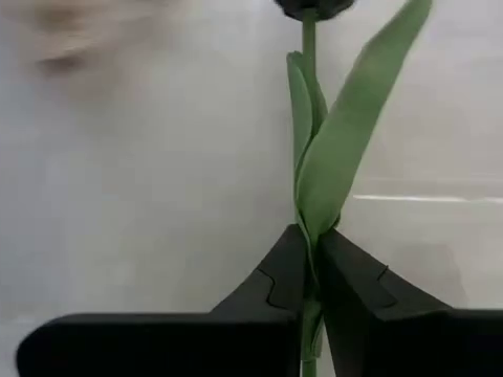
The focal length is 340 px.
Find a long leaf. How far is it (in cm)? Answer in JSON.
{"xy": [333, 155], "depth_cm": 10.1}
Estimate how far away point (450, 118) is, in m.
0.15
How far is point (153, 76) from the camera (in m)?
0.16
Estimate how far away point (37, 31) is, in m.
0.16
